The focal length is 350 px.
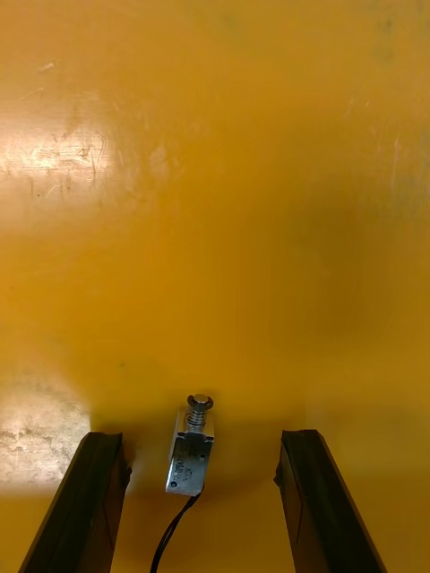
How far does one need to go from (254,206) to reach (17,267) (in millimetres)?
62

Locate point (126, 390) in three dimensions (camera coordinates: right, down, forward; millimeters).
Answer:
(-22, 32, 98)

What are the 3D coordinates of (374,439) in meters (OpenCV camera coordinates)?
(0.051, 0.049, 0.106)

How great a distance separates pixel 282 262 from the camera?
0.092m

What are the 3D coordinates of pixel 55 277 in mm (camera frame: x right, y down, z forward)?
(-39, 0, 90)

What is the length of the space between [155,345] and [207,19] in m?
0.079

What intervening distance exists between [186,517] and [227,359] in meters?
0.056

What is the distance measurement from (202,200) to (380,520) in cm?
11.7

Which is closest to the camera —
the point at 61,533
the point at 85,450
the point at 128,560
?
the point at 61,533

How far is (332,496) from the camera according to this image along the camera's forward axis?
7.6cm

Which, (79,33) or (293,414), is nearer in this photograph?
(79,33)

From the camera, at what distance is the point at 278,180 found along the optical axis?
0.285 feet

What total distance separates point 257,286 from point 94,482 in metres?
0.061

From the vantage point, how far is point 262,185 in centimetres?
8.7

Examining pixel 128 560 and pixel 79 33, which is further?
pixel 128 560

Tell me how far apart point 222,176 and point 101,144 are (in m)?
0.030

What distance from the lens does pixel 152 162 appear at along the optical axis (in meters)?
0.084

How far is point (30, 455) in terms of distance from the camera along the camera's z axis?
0.102 m

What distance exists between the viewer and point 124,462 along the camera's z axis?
9.8 centimetres

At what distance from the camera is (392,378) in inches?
4.00

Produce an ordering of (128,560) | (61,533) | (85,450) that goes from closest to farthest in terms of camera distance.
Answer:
(61,533) → (85,450) → (128,560)

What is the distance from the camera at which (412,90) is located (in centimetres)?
8.3
